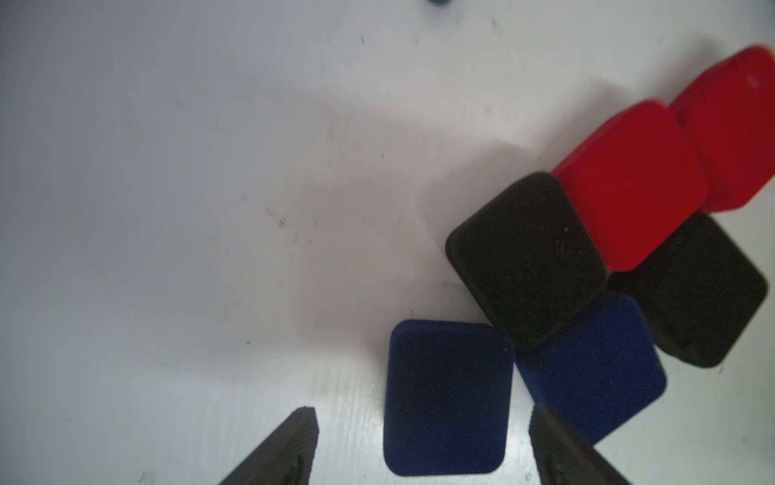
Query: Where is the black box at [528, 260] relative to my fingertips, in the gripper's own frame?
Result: Right by 5.2 centimetres, then up by 3.4 centimetres, then forward by 4.2 centimetres.
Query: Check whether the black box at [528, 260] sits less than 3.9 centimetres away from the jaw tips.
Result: No.
